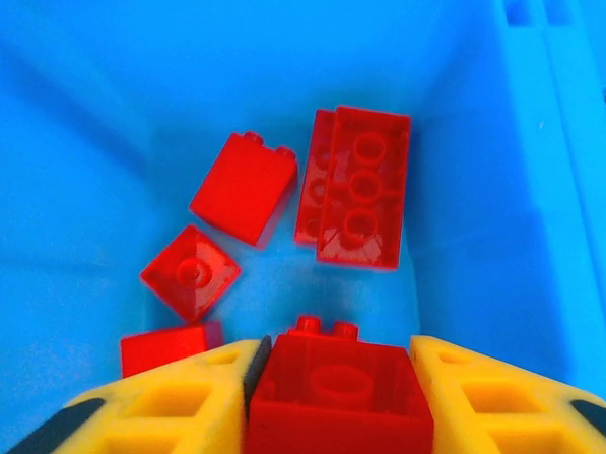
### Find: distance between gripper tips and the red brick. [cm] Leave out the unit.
2.2

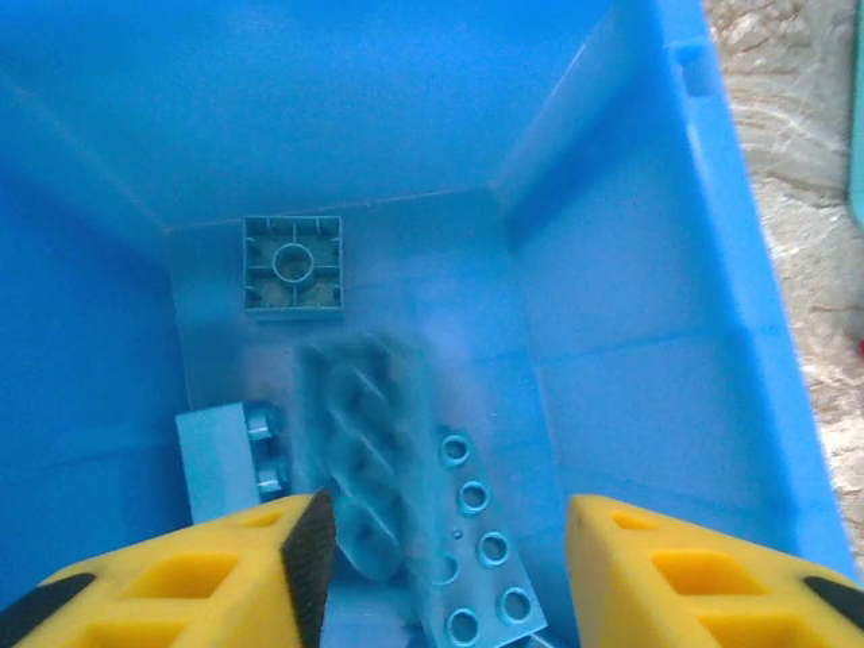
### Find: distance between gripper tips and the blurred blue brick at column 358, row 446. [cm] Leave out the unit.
7.6

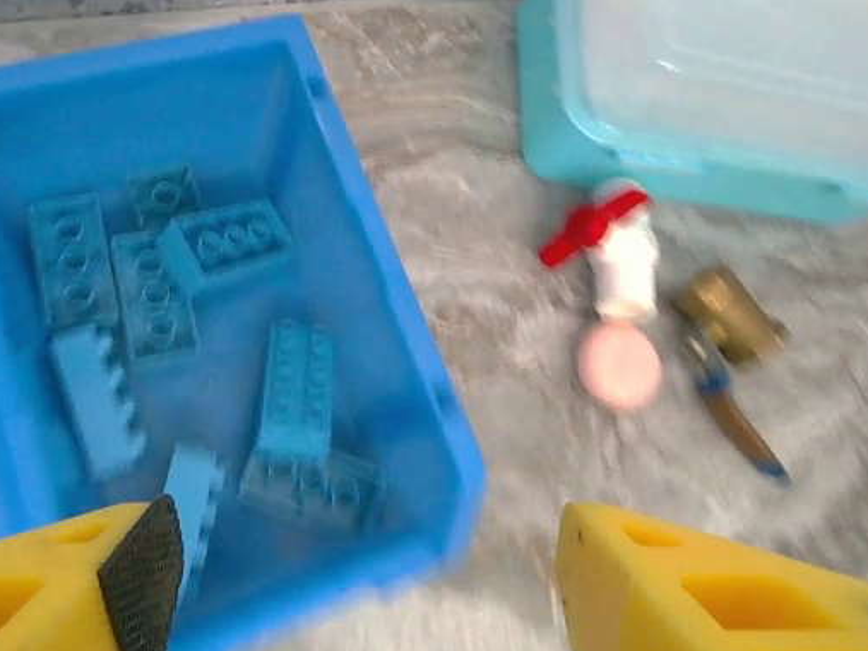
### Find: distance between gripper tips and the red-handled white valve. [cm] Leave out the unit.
32.8

